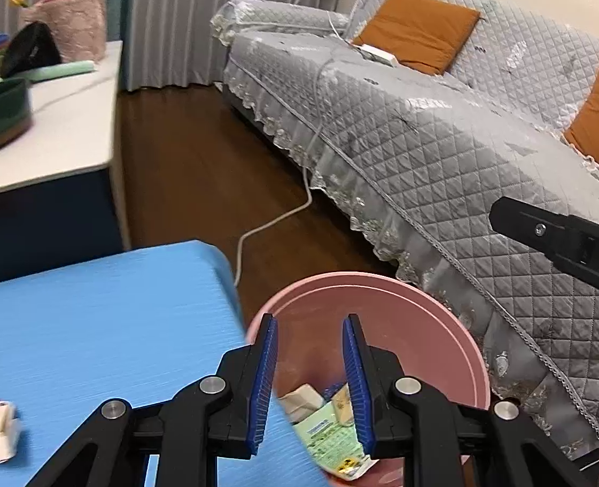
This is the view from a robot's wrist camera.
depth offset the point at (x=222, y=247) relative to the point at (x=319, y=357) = 36.5 cm
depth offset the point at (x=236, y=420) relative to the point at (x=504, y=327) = -40.2 cm
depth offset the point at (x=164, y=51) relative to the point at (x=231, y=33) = 35.4 cm
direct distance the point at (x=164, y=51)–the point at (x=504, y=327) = 210.6 cm
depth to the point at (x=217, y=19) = 132.5 cm
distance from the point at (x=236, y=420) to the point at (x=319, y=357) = 37.2 cm
